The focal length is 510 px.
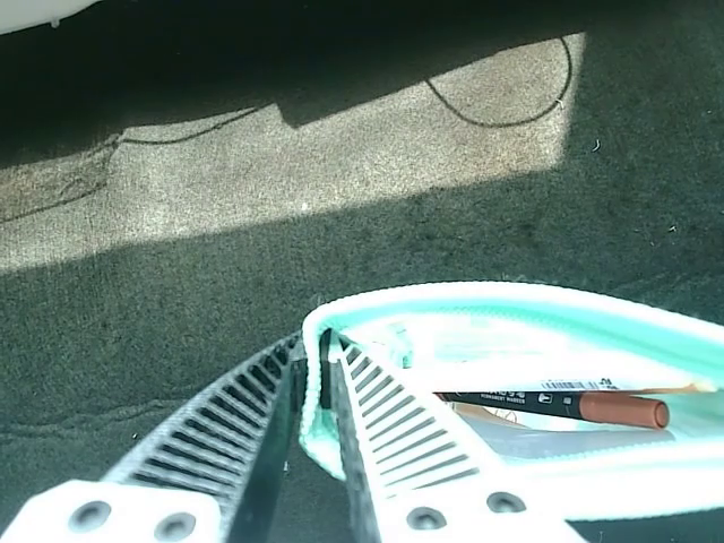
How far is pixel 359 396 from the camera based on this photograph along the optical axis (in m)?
0.103

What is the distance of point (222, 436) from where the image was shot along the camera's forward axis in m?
0.090

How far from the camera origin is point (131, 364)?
268mm

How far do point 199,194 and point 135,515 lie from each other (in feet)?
0.708

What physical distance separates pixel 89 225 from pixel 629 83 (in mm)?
279

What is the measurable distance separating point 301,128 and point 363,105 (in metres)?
0.034

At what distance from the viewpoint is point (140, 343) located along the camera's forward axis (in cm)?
26.7

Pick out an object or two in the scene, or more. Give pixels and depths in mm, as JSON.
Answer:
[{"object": "brown cap", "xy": [625, 410], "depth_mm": 133}]

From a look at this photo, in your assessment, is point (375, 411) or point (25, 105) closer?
point (375, 411)

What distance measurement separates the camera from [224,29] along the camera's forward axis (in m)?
0.264

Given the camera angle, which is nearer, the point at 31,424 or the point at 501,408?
the point at 501,408

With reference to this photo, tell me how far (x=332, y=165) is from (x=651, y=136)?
0.158 meters

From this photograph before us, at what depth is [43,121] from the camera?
266 mm

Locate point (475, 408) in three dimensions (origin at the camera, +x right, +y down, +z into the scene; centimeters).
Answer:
(3.4, 4.0, 14.2)

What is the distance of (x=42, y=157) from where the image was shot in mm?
265

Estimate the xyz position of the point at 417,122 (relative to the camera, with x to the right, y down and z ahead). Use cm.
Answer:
(3.4, -7.1, 26.2)

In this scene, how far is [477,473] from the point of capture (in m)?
0.080

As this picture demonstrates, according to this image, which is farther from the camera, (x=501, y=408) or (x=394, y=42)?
(x=394, y=42)
